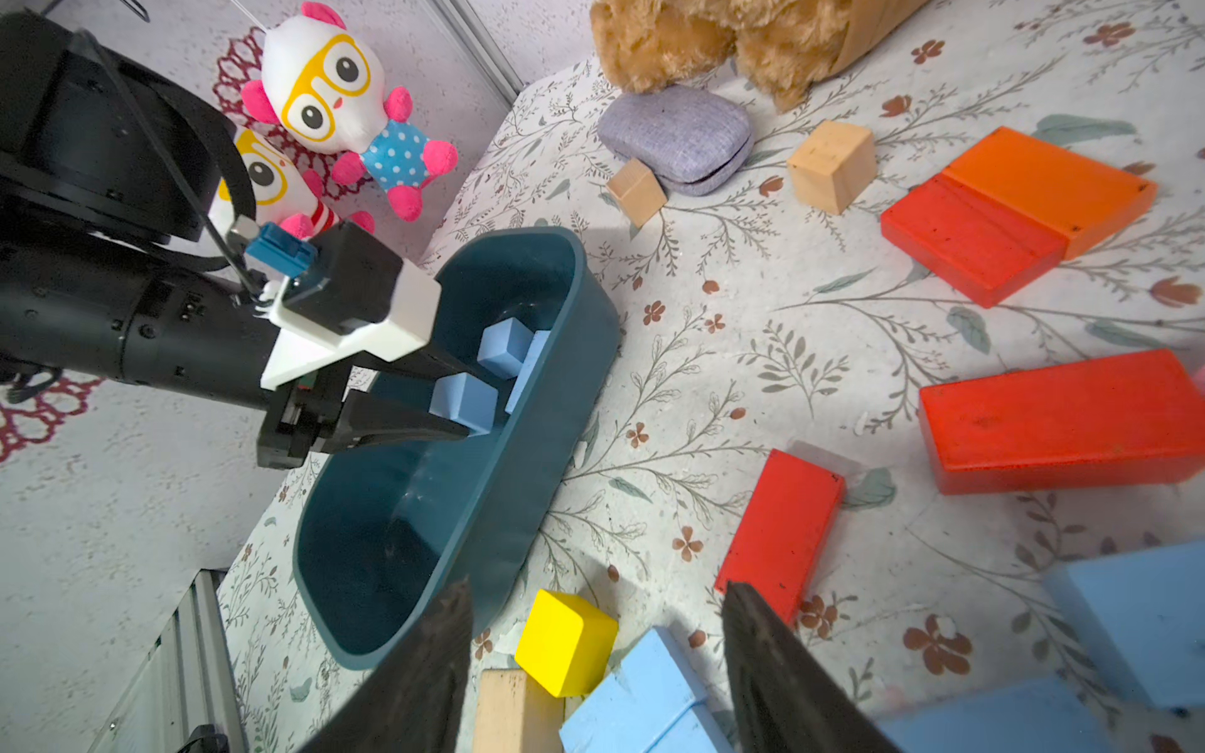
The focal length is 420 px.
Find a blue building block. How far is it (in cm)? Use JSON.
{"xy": [462, 398], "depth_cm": 26.1}
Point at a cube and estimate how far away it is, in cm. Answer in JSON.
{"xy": [830, 165], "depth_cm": 21.5}
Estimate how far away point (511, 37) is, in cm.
59.3
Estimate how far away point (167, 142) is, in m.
0.176
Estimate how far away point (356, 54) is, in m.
0.441
